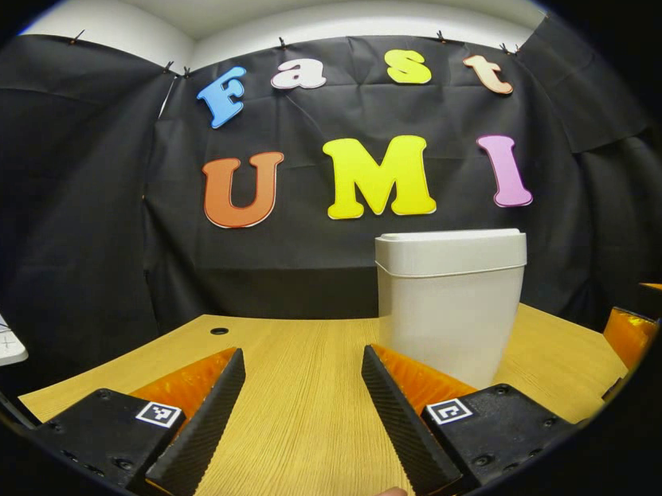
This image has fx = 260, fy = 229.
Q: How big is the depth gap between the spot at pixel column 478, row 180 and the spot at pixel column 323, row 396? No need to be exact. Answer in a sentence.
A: Relative to the spot at pixel column 323, row 396, the spot at pixel column 478, row 180 is further back by 365 mm.
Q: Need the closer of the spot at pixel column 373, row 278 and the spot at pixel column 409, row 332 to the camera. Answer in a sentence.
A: Comparing the spot at pixel column 373, row 278 with the spot at pixel column 409, row 332, the nearer to the camera is the spot at pixel column 409, row 332.
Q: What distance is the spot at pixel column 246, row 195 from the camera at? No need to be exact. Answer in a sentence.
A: Relative to the camera, the spot at pixel column 246, row 195 sits at a depth of 777 mm.
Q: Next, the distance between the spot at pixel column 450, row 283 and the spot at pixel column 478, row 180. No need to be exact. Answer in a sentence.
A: A string stretched from the spot at pixel column 450, row 283 to the spot at pixel column 478, row 180 would measure 634 mm.
